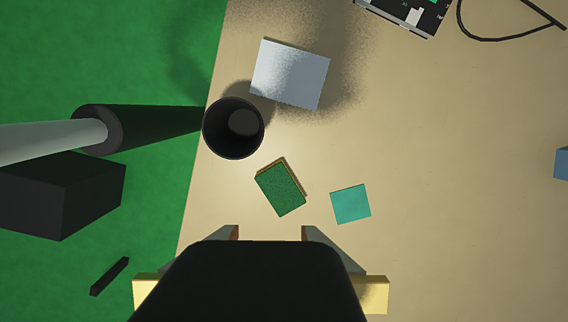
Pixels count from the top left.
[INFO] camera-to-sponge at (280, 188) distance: 43.0 cm
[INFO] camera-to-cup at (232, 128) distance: 43.2 cm
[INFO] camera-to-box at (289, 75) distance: 39.0 cm
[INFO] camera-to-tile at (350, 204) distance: 46.4 cm
